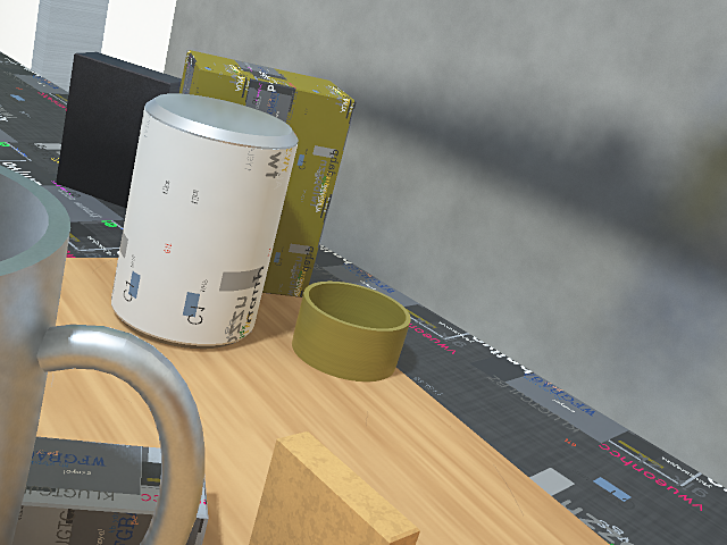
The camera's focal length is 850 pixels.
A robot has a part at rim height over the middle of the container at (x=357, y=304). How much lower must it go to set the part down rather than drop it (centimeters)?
Roughly 2.5 cm
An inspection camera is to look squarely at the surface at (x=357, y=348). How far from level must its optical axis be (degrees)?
Roughly 0 deg
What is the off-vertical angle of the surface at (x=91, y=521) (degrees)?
Roughly 0 deg
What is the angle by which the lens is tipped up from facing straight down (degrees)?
Roughly 70 deg
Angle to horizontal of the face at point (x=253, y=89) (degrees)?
Roughly 90 deg
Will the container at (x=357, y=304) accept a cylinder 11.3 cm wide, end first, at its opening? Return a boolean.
False
